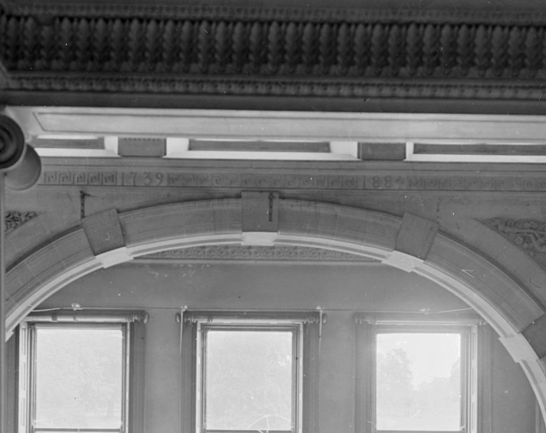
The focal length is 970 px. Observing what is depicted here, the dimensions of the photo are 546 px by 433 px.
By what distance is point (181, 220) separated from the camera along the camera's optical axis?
21.3 feet

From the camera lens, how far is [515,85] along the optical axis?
10.1 ft

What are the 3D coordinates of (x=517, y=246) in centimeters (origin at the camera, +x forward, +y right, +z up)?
(662, 165, -21)

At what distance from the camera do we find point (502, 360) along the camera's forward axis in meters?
9.07

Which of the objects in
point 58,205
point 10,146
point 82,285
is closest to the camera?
point 10,146

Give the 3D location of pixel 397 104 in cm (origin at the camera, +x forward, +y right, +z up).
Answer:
(308, 39, 35)

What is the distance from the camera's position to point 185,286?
8952 mm

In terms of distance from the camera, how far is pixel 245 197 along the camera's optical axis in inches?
256

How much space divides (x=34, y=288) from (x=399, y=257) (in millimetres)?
2498

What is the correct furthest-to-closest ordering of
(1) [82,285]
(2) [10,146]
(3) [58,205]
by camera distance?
(1) [82,285]
(3) [58,205]
(2) [10,146]

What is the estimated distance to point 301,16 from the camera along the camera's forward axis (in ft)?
9.82

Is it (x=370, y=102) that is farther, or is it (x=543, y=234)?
(x=543, y=234)

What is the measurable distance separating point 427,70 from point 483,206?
148 inches

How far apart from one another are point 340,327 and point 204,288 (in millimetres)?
1314

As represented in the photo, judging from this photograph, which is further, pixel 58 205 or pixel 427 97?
pixel 58 205

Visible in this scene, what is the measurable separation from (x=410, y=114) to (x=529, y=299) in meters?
3.75

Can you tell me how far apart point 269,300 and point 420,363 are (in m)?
1.55

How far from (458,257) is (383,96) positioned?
12.0 ft

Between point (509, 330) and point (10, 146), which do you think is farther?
point (509, 330)

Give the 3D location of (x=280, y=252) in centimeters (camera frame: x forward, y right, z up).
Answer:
(900, 7, -34)

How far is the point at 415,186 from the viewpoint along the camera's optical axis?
662 centimetres

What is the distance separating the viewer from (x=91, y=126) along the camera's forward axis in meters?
3.40

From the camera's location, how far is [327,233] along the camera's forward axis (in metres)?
6.56
